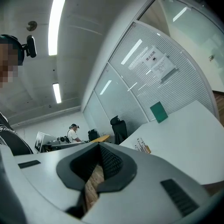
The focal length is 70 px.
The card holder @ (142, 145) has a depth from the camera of 44 cm.
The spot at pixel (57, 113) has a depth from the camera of 290 cm.
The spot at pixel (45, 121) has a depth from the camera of 266 cm.
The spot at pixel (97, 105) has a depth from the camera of 244 cm.
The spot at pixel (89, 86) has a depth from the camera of 248 cm.
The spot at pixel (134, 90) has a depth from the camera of 125 cm.
